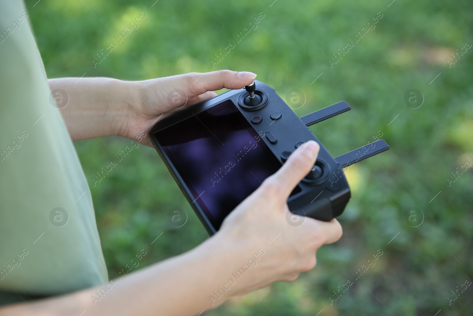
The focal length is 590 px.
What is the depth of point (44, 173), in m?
0.47
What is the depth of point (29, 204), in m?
0.46
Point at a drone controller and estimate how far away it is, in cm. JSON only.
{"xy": [250, 154], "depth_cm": 56.6}
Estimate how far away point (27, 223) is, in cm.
46.1
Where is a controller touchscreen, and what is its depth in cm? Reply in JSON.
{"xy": [218, 158], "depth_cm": 57.2}
